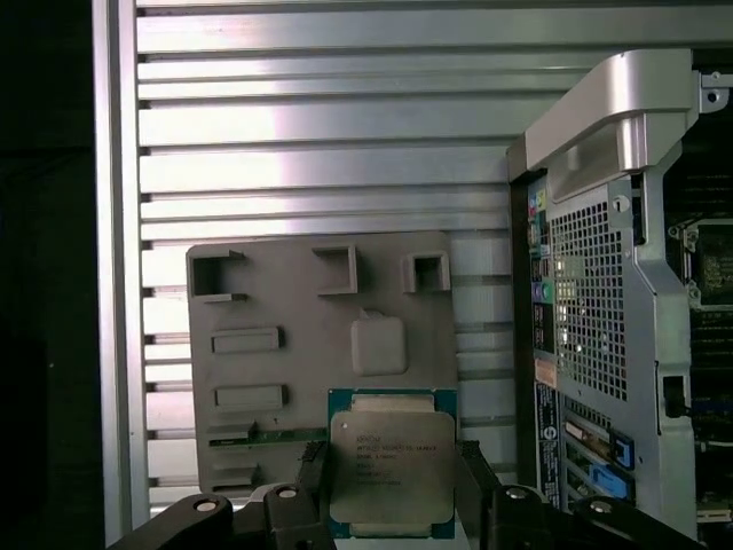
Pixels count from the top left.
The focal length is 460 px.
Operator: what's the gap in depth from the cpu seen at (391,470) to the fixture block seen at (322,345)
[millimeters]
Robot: Close to 221 mm.
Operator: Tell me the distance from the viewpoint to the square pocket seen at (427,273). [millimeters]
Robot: The depth is 365 mm.
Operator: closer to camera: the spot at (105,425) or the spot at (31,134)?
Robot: Pretty sure it's the spot at (105,425).
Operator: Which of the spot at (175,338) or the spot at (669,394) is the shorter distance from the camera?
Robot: It looks like the spot at (669,394) is nearer.
